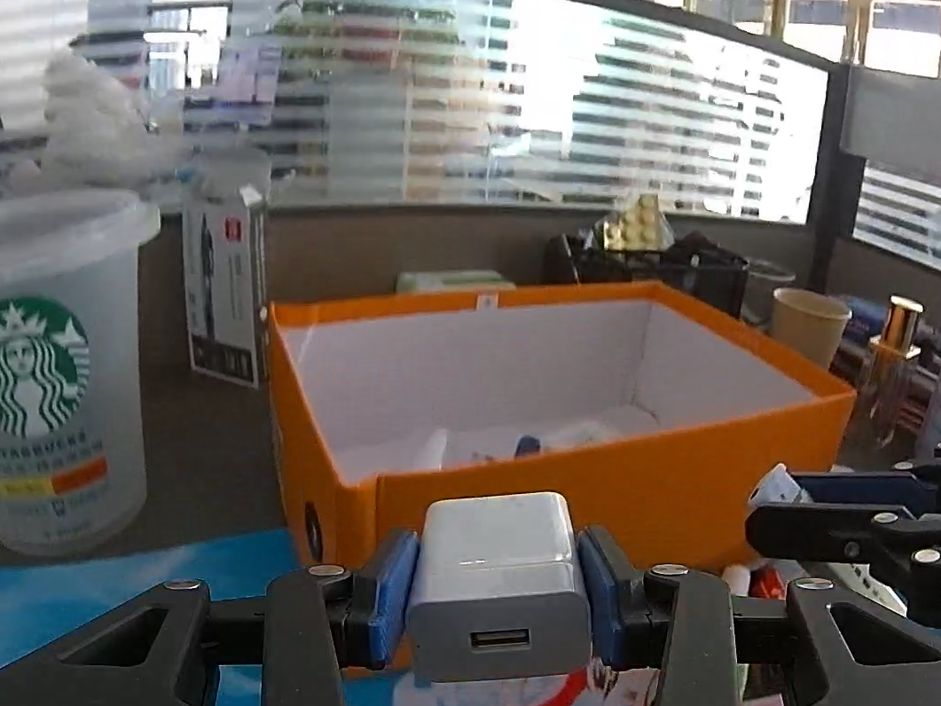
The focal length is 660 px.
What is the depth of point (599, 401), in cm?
51.2
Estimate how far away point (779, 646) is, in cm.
8.6
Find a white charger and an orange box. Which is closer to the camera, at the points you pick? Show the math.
White charger: pixel (499, 603), depth: about 11.2 cm
Orange box: pixel (657, 406), depth: about 50.4 cm
Depths: 11.2 < 50.4
Closer to the camera: white charger
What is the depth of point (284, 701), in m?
0.07
